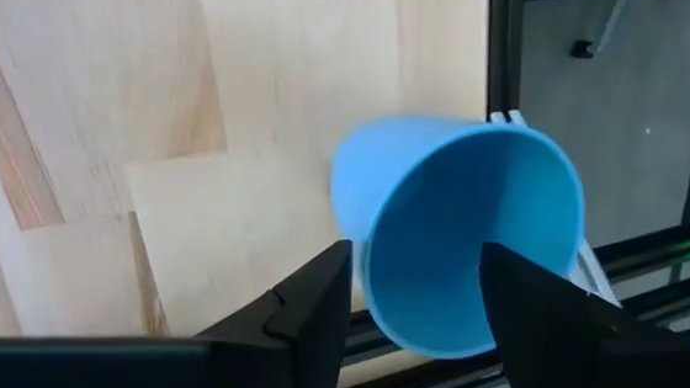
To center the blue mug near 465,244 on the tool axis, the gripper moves 2.2cm to the right and 2.1cm down.
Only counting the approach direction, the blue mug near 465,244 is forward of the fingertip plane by 5.0cm.
